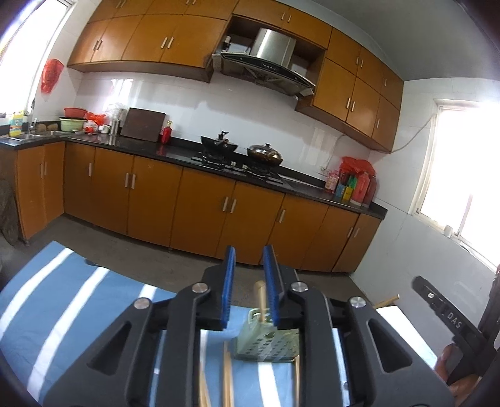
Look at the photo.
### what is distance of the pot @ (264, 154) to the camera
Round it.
Looks like 5 feet.

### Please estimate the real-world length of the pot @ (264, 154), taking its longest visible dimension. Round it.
My estimate is 1 foot.

